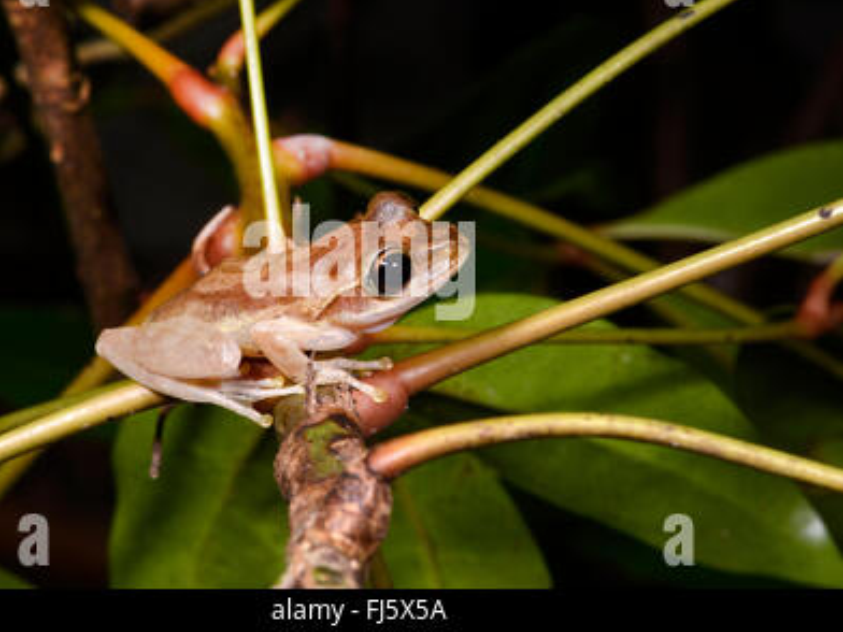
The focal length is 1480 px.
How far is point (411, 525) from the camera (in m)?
0.172
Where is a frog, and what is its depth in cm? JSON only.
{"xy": [289, 321], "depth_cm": 15.8}
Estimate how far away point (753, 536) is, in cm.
15.9
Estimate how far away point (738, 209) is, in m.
0.209
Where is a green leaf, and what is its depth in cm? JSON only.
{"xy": [196, 504], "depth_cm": 16.9}
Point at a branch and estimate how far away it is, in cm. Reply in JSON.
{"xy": [76, 158], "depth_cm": 18.4}
